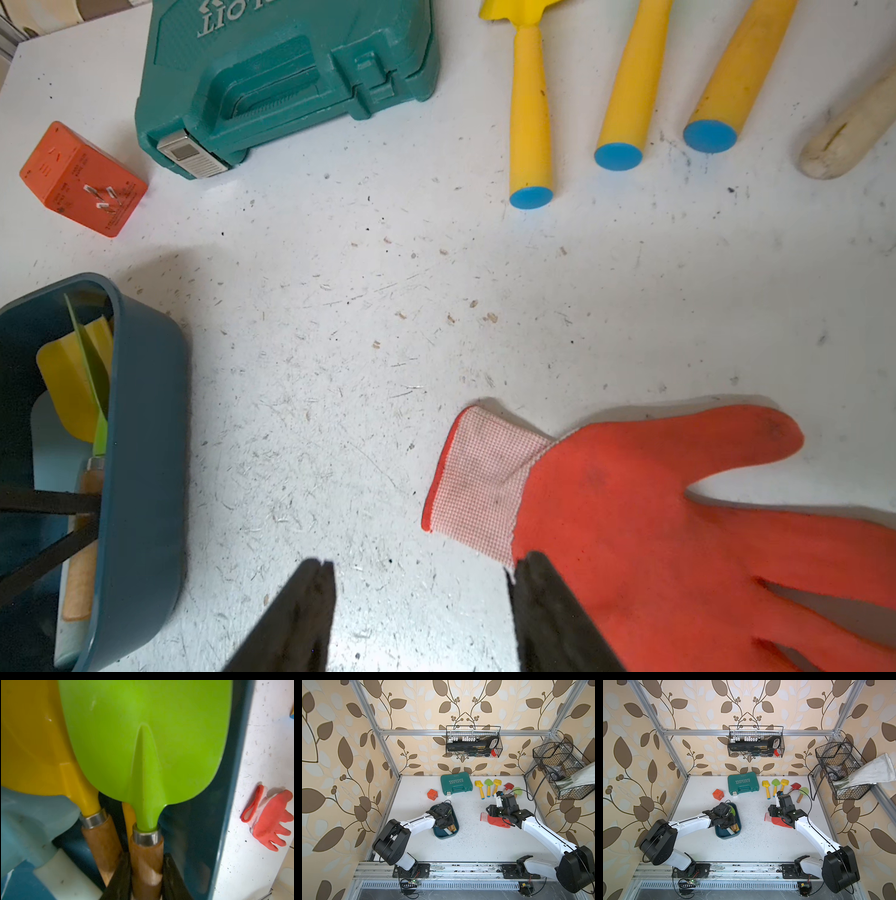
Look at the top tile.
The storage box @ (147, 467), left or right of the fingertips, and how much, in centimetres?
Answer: left 17.6 cm
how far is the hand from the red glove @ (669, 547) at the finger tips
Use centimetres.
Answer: roughly 14.2 cm
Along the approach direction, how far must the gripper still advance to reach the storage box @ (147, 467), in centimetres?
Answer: roughly 13.9 cm
